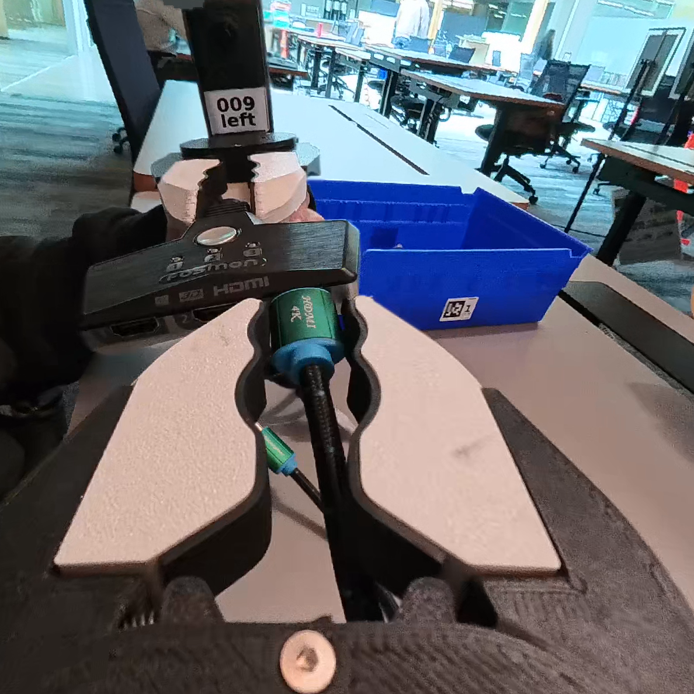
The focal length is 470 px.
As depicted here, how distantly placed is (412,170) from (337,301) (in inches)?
38.76

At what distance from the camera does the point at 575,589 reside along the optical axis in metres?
0.065

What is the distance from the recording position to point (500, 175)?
406.5 cm

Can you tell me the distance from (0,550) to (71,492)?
0.011 metres

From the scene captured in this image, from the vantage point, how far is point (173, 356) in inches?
3.94

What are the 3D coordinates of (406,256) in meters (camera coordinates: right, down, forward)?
(0.052, -0.088, 0.444)

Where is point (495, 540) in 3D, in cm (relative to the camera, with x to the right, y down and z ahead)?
(2.0, 2.7, 7.0)

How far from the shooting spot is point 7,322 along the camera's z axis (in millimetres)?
323

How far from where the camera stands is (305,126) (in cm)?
129.1

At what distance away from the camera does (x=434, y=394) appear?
94mm

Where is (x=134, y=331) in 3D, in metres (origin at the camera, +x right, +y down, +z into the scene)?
(-0.070, -0.006, 0.148)

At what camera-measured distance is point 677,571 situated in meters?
0.336

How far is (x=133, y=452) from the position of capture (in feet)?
0.252

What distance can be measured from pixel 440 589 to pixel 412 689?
0.014 m

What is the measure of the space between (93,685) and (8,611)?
0.018m

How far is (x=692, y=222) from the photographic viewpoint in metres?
3.754
